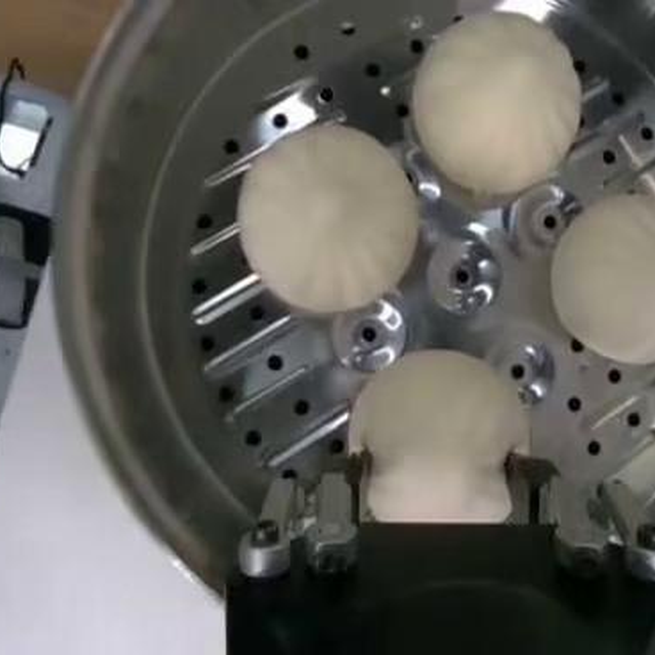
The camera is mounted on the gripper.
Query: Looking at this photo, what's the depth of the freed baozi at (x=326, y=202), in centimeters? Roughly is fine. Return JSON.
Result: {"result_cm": 22}
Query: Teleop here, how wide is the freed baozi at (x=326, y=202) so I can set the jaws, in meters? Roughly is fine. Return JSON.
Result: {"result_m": 0.07}
